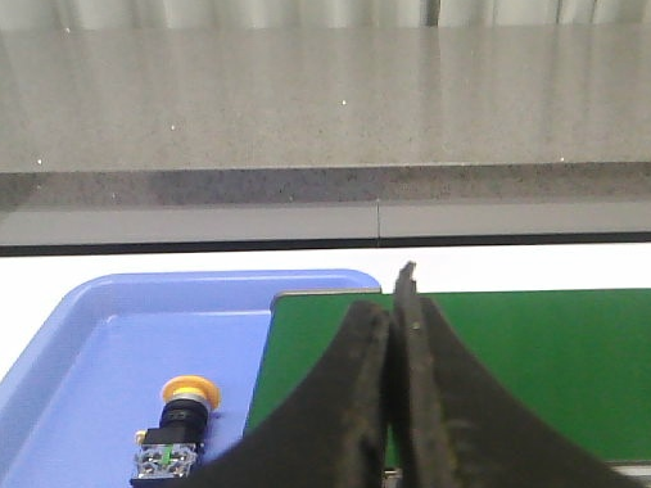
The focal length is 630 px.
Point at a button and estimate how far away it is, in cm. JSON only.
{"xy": [175, 433], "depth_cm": 38.2}
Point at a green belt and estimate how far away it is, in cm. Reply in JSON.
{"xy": [595, 365], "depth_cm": 38.8}
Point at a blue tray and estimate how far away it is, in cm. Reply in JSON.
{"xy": [55, 379], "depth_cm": 45.7}
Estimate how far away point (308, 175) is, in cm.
58.2
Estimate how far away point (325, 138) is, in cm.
64.3
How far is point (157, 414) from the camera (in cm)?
43.9
